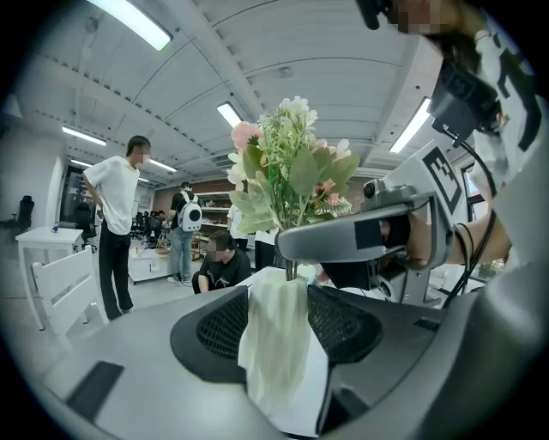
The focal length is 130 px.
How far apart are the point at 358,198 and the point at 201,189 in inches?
190.99

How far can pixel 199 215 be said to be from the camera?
177.3cm

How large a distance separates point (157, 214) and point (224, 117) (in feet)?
11.571

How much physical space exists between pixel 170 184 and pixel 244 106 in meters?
5.075

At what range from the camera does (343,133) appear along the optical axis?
1.937m

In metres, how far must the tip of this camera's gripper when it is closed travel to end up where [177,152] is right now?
4.341

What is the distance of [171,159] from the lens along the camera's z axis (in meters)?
3.173

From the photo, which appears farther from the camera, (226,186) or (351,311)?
(226,186)

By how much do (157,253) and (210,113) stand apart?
8.289 feet

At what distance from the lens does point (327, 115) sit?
1626mm

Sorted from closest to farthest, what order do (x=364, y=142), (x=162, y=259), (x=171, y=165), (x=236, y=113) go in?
1. (x=236, y=113)
2. (x=162, y=259)
3. (x=364, y=142)
4. (x=171, y=165)

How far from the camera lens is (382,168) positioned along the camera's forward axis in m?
2.667

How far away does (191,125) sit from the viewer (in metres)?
1.940

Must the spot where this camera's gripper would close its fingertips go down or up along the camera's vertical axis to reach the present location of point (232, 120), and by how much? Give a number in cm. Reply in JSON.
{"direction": "up", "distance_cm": 149.4}

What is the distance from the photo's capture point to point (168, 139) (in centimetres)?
224.4

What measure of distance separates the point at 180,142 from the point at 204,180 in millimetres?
1840

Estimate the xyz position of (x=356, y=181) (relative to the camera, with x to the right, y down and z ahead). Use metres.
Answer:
(1.948, -0.979, 2.784)

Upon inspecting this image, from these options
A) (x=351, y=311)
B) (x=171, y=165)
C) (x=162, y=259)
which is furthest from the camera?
(x=171, y=165)

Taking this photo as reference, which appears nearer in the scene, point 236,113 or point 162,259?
point 236,113

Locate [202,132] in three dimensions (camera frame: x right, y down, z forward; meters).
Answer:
(-1.563, -1.889, 2.208)

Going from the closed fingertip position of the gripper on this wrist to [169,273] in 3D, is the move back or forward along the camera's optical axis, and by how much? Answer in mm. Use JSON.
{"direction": "forward", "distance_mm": 1642}

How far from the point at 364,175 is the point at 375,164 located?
575 mm

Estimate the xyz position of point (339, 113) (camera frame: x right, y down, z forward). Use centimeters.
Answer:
(96.8, -166.0, 153.2)

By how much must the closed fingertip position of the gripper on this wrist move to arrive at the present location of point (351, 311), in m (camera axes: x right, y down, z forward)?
(0.033, -0.005, -0.053)

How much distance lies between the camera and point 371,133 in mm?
1745

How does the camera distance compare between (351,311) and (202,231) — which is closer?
(351,311)

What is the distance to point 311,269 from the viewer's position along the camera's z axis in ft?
1.901
